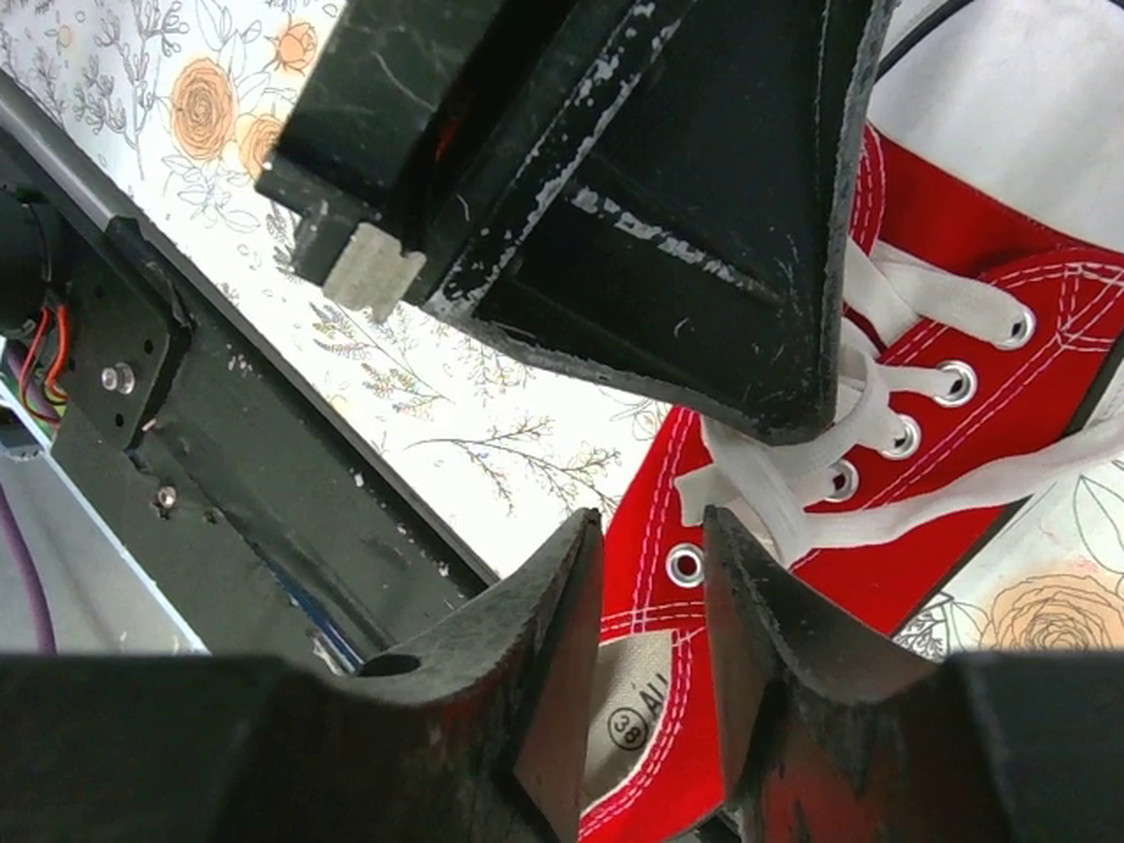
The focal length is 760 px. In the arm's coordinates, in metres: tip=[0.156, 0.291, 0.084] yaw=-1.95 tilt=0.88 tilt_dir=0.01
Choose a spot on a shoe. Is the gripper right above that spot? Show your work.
Shoe: at (1038, 165)
Spot straight below the gripper: (695, 503)
Gap right in the image ≈ 0.067 m
Gap up in the image ≈ 0.069 m
Image right, in the arm's axes = (cos(yaw), sin(yaw)) = (cos(-1.95), sin(-1.95)) = (-0.370, -0.929)
Image up, in the arm's axes = (-sin(yaw), cos(yaw)) = (0.929, -0.370)
Move = gap right × image right + gap up × image up = 0.067 × (-0.370, -0.929) + 0.069 × (0.929, -0.370) = (0.039, -0.088) m
Goal = tip + move = (0.156, 0.291) + (0.039, -0.088) = (0.195, 0.203) m
Length of the move = √(0.039² + (-0.088)²) = 0.096 m
Lined up (within 0.02 m)? 0.096 ≥ 0.02, so no
